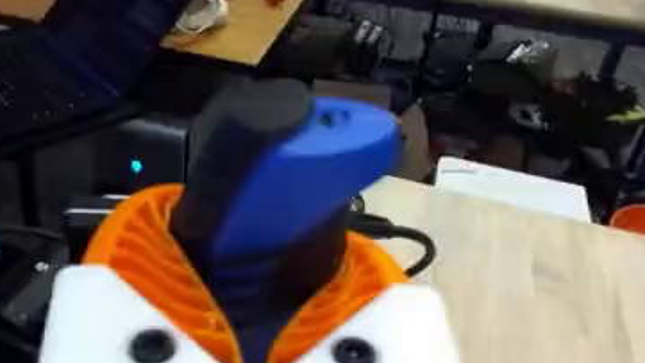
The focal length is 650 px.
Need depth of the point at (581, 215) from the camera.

approx. 1.1 metres

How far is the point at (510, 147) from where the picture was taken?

approx. 2.2 metres

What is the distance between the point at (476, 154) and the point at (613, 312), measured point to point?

approx. 1.5 metres

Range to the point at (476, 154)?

approx. 2.3 metres

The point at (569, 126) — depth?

approx. 2.2 metres

